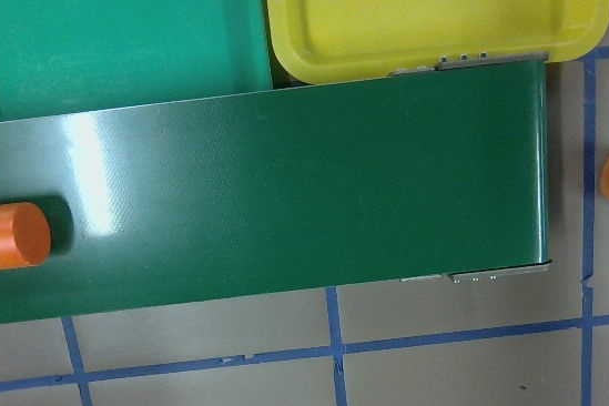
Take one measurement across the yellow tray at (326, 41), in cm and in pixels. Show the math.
Actual size ≈ 25.5 cm
Edge pixels: (272, 41), (598, 41)
Size in pixels = 598 - 272 = 326 px
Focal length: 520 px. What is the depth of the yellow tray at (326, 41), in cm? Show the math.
Depth = focal length × actual size / size in pixels = 520 × 25.5 / 326 = 40.7 cm
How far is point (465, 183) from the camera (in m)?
0.385
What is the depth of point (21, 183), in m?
0.382
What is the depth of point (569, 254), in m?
0.472
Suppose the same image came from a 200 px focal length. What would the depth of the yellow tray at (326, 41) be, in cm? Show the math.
Depth = focal length × actual size / size in pixels = 200 × 25.5 / 326 = 15.6 cm
